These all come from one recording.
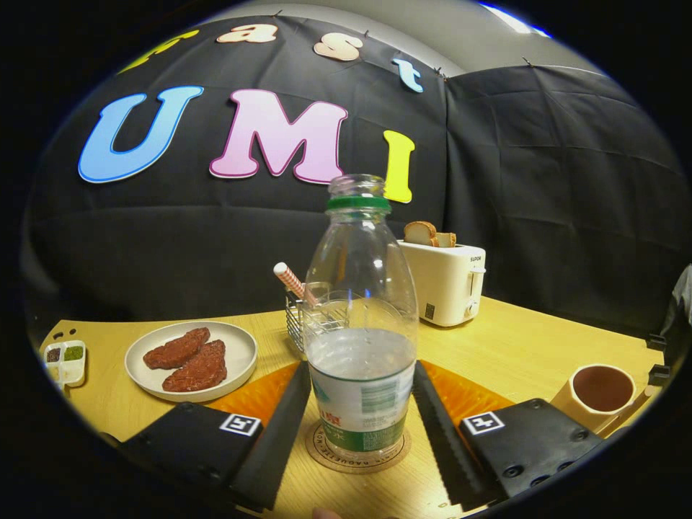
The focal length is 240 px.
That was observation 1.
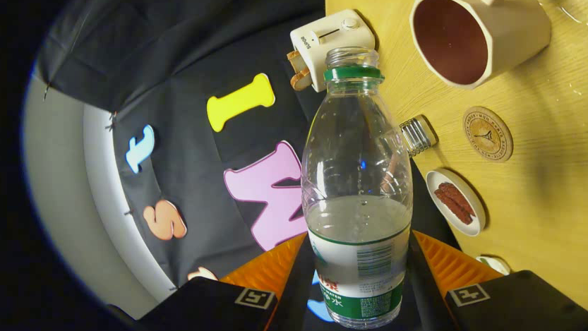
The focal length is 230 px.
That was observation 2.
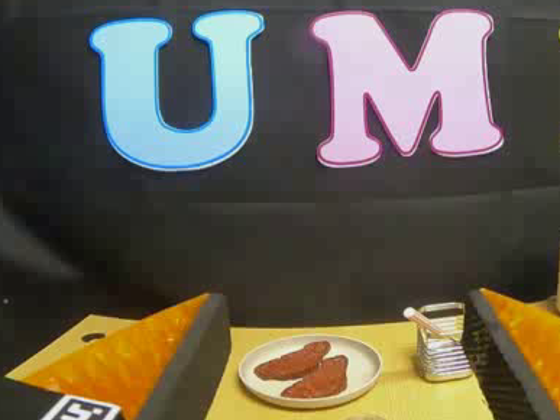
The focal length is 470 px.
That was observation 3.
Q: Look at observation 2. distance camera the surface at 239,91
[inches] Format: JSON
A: {"result_in": 32.9}
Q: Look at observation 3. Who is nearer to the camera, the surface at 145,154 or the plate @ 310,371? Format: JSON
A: {"result": "plate @ 310,371"}
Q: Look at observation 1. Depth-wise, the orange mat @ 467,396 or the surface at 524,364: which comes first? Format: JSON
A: {"result": "orange mat @ 467,396"}
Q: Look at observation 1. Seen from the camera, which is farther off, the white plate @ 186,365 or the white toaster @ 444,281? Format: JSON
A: {"result": "white toaster"}
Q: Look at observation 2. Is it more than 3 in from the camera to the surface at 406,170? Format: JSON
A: {"result": true}
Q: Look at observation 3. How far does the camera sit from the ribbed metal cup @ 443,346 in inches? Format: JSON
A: {"result_in": 22.2}
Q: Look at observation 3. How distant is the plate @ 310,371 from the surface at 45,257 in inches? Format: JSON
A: {"result_in": 21.3}
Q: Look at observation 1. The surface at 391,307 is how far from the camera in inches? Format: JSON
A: {"result_in": 4.0}
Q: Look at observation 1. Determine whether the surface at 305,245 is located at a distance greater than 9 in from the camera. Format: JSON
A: {"result": true}
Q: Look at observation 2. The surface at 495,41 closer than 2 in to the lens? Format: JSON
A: {"result": false}
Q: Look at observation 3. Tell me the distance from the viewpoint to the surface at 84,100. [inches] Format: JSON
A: {"result_in": 30.4}
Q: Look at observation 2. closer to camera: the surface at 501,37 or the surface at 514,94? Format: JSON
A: {"result": "surface at 501,37"}
